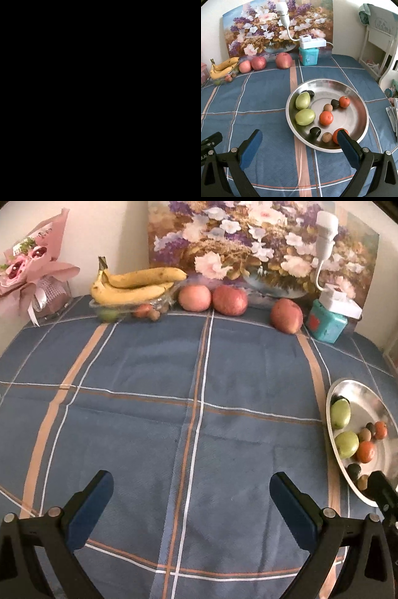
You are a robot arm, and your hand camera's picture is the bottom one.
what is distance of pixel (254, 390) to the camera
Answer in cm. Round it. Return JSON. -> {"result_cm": 27}
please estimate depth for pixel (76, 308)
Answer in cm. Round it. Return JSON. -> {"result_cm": 43}
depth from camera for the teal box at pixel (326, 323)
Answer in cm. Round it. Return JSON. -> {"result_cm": 34}
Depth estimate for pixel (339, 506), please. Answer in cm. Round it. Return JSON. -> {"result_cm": 18}
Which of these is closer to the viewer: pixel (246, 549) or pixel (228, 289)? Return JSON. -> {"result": "pixel (246, 549)"}
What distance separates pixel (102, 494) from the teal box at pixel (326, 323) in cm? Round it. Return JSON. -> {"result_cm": 49}
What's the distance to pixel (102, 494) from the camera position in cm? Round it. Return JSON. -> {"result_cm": 8}
